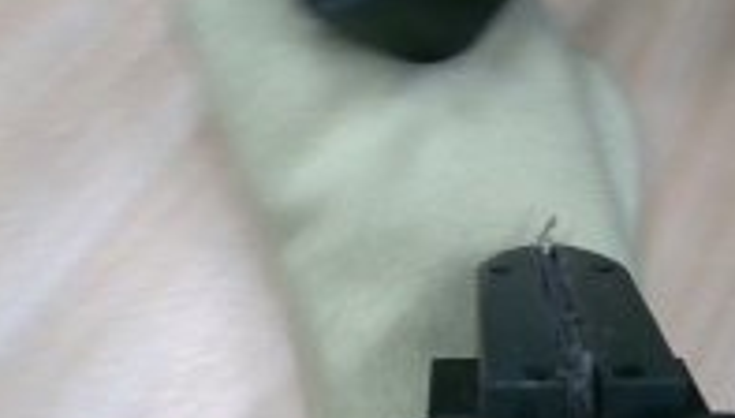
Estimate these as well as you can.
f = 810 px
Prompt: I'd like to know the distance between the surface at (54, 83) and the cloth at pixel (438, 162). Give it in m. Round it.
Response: 0.08

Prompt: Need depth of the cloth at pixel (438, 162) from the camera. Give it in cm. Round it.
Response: 11

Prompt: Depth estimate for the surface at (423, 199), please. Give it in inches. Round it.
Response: 4

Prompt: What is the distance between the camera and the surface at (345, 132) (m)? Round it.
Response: 0.11

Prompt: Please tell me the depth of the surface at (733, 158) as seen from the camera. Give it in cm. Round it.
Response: 15

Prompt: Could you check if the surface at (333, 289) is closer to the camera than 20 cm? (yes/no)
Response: yes

